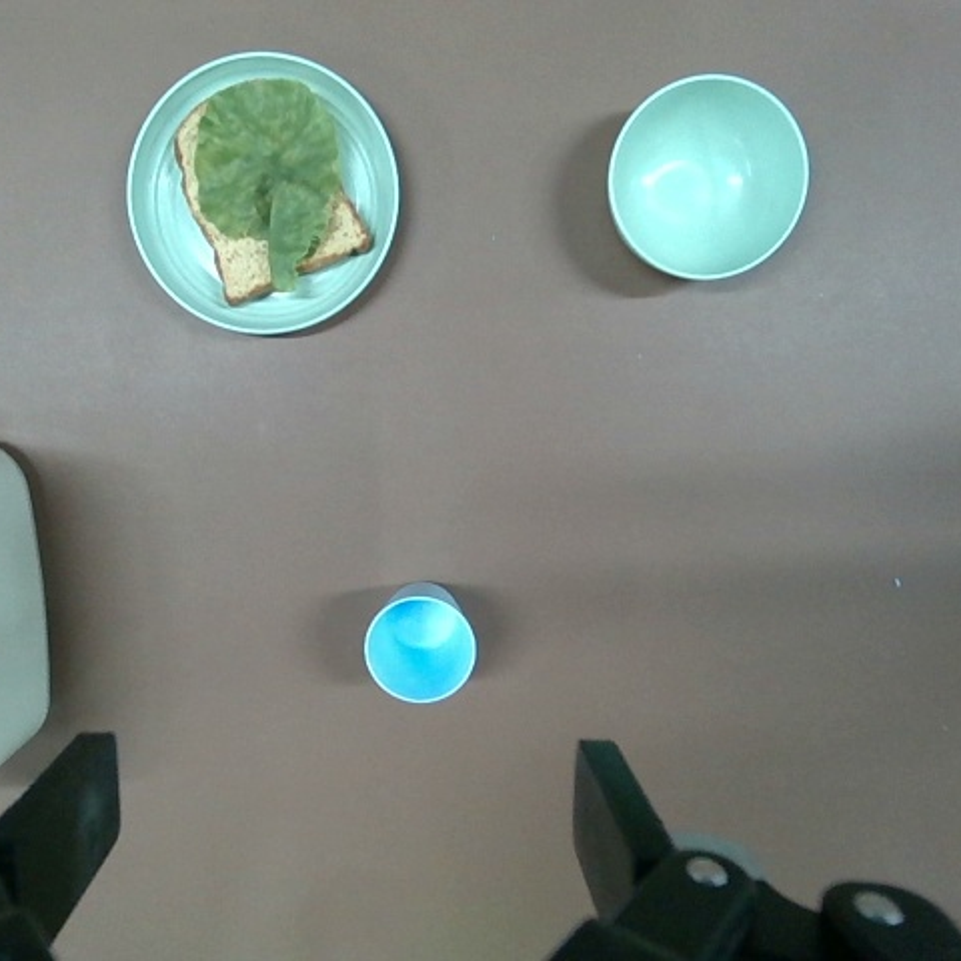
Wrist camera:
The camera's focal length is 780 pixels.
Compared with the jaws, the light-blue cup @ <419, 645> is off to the right.
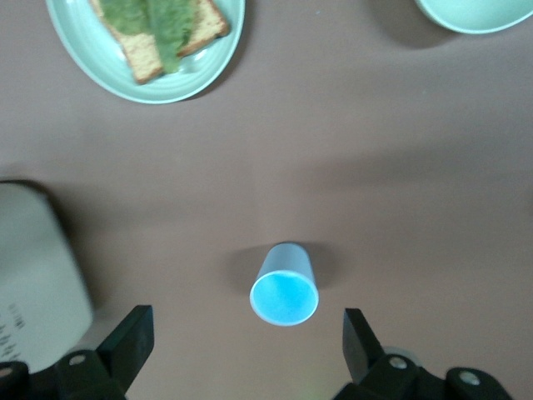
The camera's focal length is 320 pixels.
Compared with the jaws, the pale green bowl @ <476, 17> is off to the right.
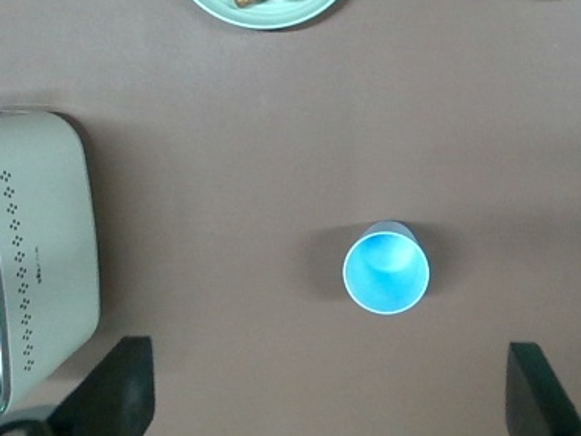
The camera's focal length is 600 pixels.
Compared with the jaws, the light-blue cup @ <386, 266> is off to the right.
